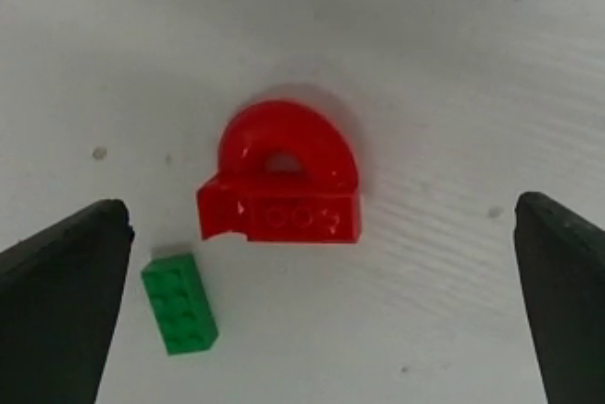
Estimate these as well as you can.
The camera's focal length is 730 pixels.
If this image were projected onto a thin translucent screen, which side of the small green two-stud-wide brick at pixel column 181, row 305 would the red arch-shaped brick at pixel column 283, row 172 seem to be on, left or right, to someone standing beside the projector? right
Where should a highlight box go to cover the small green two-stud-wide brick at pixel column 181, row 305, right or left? left
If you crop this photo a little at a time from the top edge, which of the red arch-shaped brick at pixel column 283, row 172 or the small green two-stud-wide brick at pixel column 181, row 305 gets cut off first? the red arch-shaped brick
